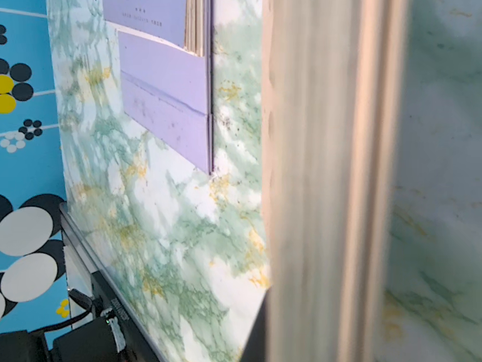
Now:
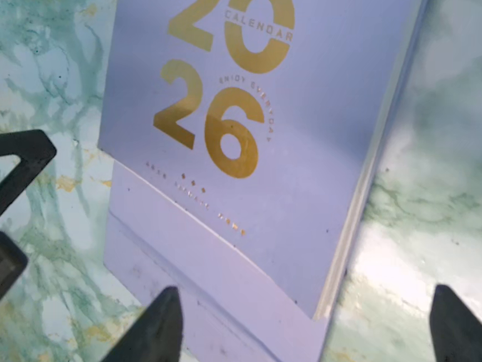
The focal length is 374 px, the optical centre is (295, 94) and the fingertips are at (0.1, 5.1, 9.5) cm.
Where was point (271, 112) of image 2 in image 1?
out of view
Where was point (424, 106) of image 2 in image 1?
out of view
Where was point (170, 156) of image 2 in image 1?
[130, 0]
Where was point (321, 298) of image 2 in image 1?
[188, 33]
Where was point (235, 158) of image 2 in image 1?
out of view
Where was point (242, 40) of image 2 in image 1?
out of view
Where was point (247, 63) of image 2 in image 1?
out of view
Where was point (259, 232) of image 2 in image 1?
[164, 16]
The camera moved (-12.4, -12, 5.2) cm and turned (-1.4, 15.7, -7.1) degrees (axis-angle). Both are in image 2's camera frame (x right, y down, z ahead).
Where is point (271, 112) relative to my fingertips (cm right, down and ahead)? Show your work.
Match in image 1: out of view, so can't triangulate
Estimated depth ≈ 15.4 cm
Right of the camera = (x - centre x) × depth / focal length = (271 - 295) × 15.4 / 374 = -1.0 cm
Down from the camera = (y - centre y) × depth / focal length = (112 - 94) × 15.4 / 374 = 0.7 cm
Offset = (right, down, depth) - fingertips = (-1.0, 0.7, 15.4) - (0.1, 5.1, 9.5) = (-1.1, -4.4, 5.9) cm
Between the fingers? no
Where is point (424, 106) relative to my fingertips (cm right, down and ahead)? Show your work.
Match in image 1: out of view, so can't triangulate
Estimated depth ≈ 13.2 cm
Right of the camera = (x - centre x) × depth / focal length = (424 - 295) × 13.2 / 374 = 4.6 cm
Down from the camera = (y - centre y) × depth / focal length = (106 - 94) × 13.2 / 374 = 0.4 cm
Offset = (right, down, depth) - fingertips = (4.6, 0.4, 13.2) - (0.1, 5.1, 9.5) = (4.5, -4.7, 3.7) cm
Between the fingers? no
